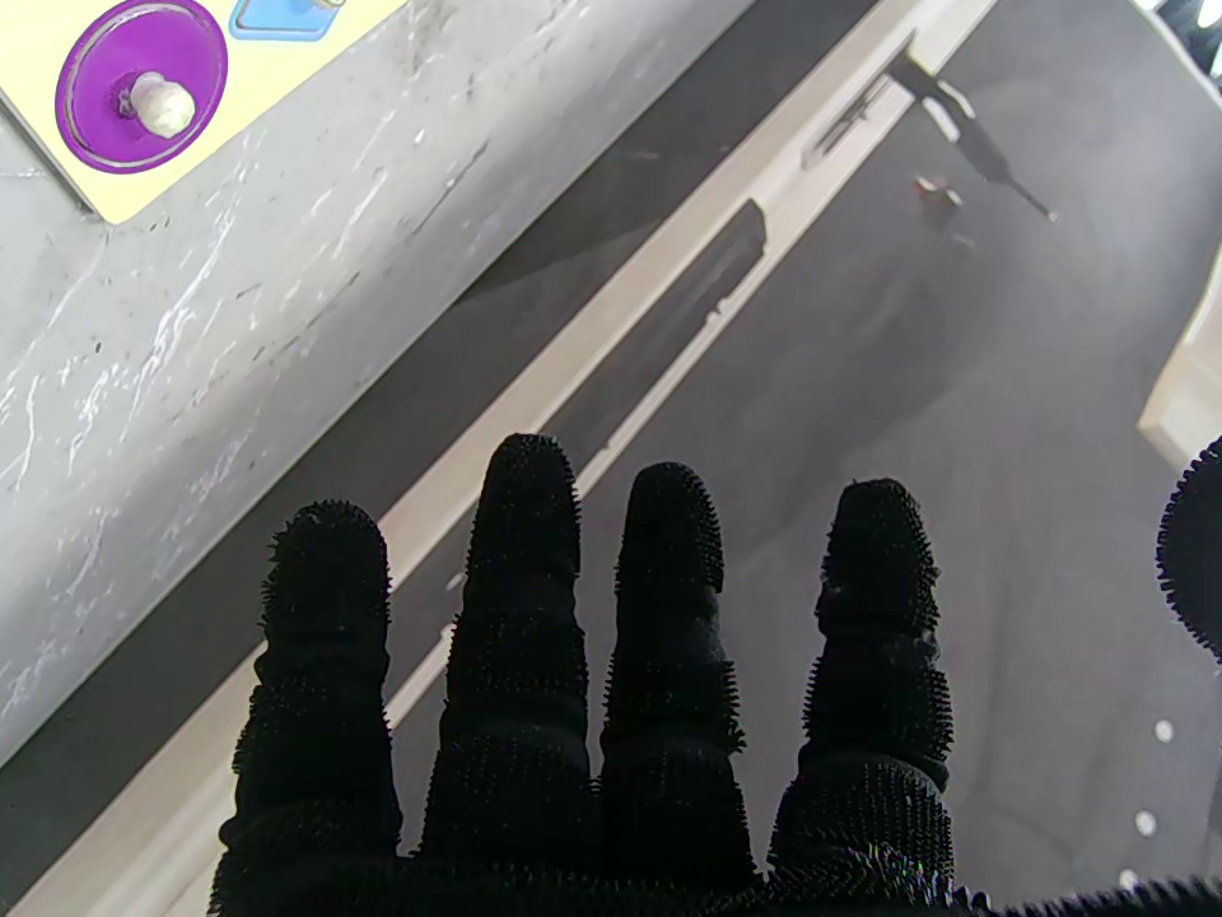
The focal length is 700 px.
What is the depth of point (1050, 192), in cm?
79.5
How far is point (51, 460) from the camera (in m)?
0.250
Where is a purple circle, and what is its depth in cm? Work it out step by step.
Pixel: (140, 82)
Edge pixels: (57, 87), (224, 87)
Span in the image = 224 - 57 = 167 px
Actual span ≈ 4.4 cm
Depth = focal length × actual span / span in the image = 700 × 4.4 / 167 = 18.4 cm
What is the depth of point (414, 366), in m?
0.515
